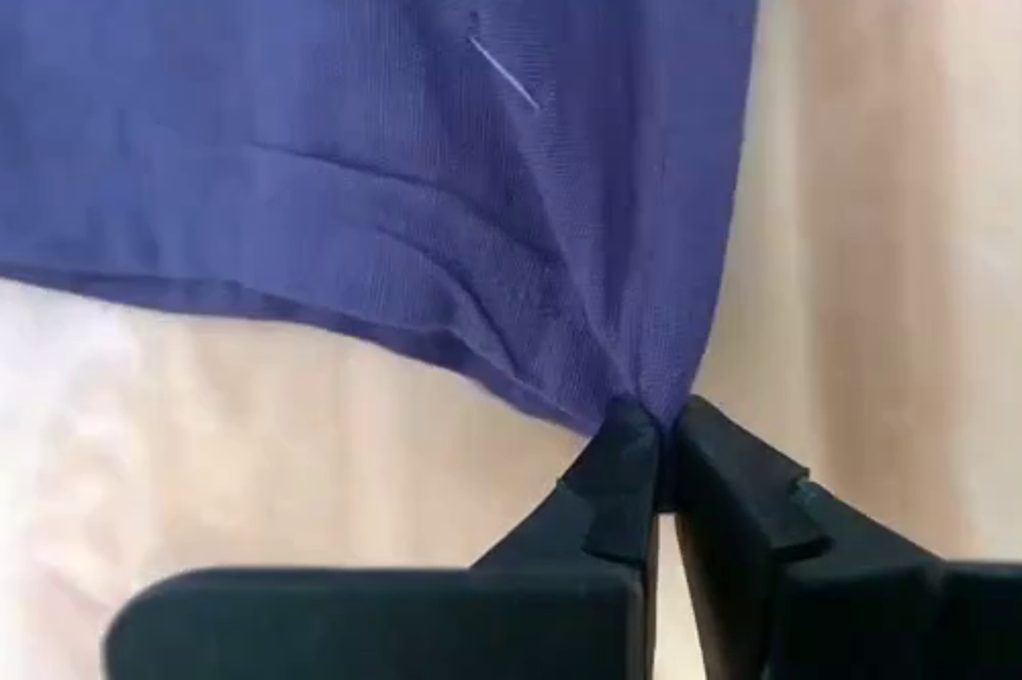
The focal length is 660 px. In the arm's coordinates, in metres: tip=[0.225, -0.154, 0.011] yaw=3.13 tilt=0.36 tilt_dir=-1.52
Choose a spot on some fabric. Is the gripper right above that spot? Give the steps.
Fabric: at (381, 141)
Going straight down, the gripper lands at: (647, 412)
Offset right in the picture ~ -0.054 m
Offset up in the picture ~ 0.056 m
Picture right, in the arm's axes = (cos(yaw), sin(yaw)) = (cos(3.13), sin(3.13)) = (-1.000, 0.012)
Picture up, in the arm's axes = (-sin(yaw), cos(yaw)) = (-0.012, -1.000)
Move = offset right * picture right + offset up * picture up = -0.054 * (-1.000, 0.012) + 0.056 * (-0.012, -1.000) = (0.053, -0.057) m
Target = tip + move = (0.225, -0.154) + (0.053, -0.057) = (0.278, -0.211) m
Distance to move = sqrt(0.053**2 + (-0.057)**2) = 0.078 m
Lined up (within 0.02 m)? 0.078 >= 0.02, so no
